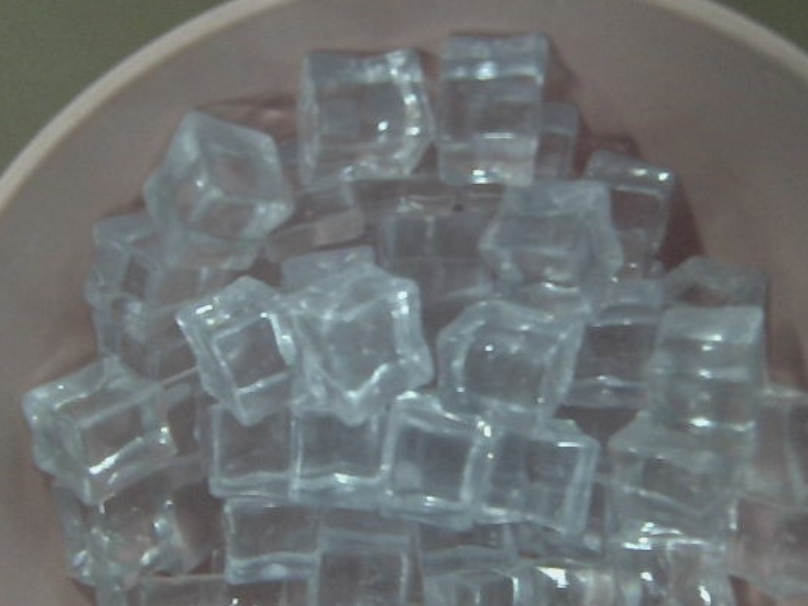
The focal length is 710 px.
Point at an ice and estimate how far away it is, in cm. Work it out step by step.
Position in the image: (491, 84)
Opposite edges: (493, 37), (493, 183)
Span in the image = 183 - 37 = 146 px
True span ~ 2.8 cm
Distance from the camera = focal length * true span / span in the image = 710 * 2.8 / 146 = 13.6 cm
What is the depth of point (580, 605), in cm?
16.0
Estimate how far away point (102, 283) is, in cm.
14.9
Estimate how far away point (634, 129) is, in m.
0.150
